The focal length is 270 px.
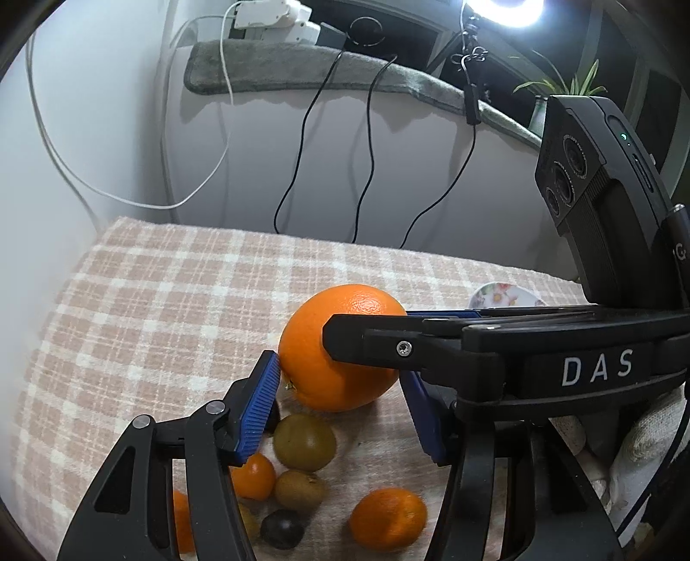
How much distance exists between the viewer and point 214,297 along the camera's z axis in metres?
0.19

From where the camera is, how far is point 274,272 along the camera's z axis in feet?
0.72

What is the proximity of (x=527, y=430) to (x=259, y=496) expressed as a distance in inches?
4.77

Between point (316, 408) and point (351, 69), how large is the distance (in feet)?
1.25

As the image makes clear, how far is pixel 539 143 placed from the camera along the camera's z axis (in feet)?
1.11

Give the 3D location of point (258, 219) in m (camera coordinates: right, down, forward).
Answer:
(-0.143, -0.118, 0.441)

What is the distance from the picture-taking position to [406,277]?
255 mm

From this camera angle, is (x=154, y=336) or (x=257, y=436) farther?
(x=154, y=336)

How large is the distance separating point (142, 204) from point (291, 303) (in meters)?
0.30

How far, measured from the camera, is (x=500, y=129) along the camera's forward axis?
1.086ft

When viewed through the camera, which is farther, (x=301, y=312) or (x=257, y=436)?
(x=301, y=312)

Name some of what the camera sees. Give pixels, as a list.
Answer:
- dark plum (283, 529)

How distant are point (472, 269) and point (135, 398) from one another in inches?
14.05

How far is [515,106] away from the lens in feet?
1.44

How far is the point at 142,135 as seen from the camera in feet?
0.80

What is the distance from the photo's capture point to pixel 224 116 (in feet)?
0.97

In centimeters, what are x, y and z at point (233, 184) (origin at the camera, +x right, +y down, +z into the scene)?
(-17.3, -16.7, 38.3)

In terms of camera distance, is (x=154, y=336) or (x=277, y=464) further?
(x=154, y=336)
